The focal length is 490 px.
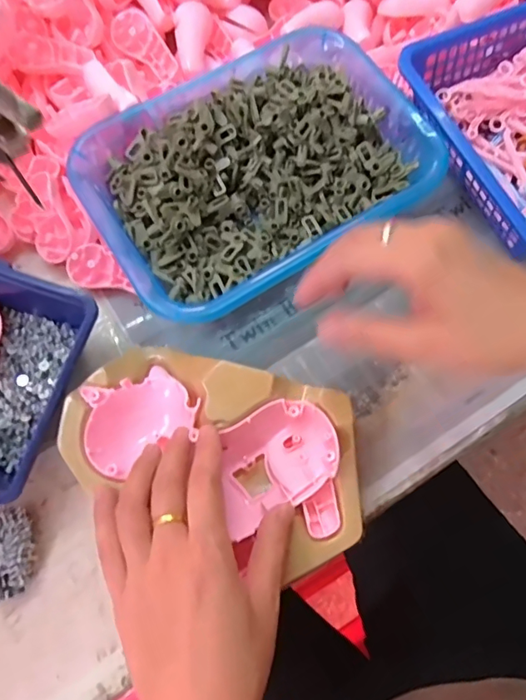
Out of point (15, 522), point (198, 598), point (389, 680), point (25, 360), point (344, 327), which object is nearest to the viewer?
point (198, 598)

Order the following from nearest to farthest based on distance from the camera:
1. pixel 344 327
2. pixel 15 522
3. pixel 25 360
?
1. pixel 344 327
2. pixel 15 522
3. pixel 25 360

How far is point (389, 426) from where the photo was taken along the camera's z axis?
1.194 feet

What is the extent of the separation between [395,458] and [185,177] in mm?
263

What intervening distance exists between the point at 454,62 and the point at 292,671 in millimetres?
575

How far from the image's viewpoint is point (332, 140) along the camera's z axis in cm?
39.4

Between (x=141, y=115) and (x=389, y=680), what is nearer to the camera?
(x=141, y=115)

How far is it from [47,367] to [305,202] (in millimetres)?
238

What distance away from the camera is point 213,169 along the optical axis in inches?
14.91

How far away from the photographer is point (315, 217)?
0.387m

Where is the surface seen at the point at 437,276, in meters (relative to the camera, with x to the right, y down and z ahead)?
(0.085, -0.036, 0.238)

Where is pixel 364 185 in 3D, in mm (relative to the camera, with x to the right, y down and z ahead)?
(81, -131, 389)

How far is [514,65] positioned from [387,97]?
5.19 inches

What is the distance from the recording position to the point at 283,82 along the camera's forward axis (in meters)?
0.382

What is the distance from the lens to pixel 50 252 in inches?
14.91

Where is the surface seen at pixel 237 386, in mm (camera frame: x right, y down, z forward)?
(-16, 23, 315)

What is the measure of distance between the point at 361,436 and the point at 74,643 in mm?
235

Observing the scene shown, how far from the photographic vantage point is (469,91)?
427 millimetres

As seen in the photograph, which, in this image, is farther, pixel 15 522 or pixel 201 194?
pixel 201 194

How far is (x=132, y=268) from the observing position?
1.095 ft

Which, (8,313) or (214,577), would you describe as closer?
(214,577)

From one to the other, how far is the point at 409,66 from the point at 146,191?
0.230 meters

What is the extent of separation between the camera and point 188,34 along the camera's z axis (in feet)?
1.391
